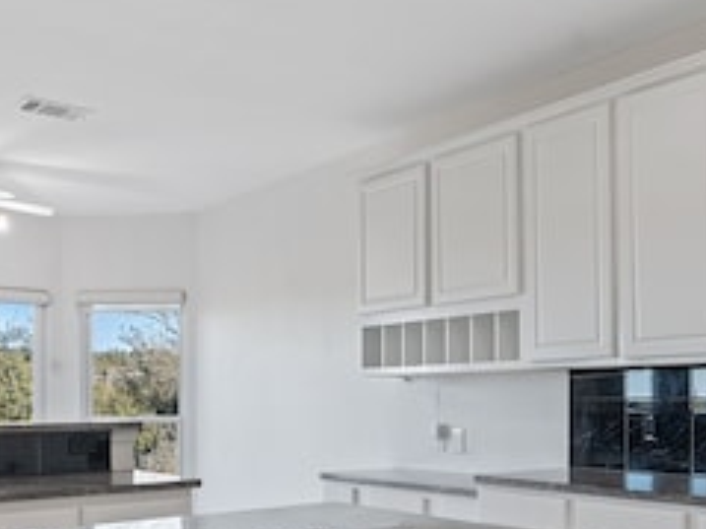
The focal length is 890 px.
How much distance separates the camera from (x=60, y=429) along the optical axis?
3720mm

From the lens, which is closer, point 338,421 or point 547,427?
point 547,427

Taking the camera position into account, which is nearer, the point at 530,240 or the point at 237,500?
the point at 530,240

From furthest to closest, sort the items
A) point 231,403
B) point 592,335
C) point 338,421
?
point 231,403 → point 338,421 → point 592,335

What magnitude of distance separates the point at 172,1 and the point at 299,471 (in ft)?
9.98

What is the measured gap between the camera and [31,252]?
6447 mm

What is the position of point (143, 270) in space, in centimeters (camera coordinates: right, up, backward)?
(-151, -8, -655)

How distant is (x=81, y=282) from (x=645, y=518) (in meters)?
4.74

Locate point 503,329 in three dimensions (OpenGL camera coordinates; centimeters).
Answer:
(67, -30, -389)

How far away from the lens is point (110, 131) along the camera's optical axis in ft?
15.8

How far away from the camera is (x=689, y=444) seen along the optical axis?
11.0 feet

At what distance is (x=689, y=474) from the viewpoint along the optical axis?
10.9 feet

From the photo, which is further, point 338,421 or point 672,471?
point 338,421

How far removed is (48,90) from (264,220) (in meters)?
1.97

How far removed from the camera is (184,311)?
21.4 ft

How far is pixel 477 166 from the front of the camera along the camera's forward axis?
3.98 m

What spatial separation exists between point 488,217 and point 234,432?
2888mm

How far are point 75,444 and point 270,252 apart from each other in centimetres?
236

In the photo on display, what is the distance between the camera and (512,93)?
4267 millimetres

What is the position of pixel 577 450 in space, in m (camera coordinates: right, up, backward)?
(0.99, -0.82, -3.78)

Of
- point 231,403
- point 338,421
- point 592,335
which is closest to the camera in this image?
point 592,335

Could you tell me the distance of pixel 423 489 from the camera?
3.82 metres

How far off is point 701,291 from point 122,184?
392 centimetres
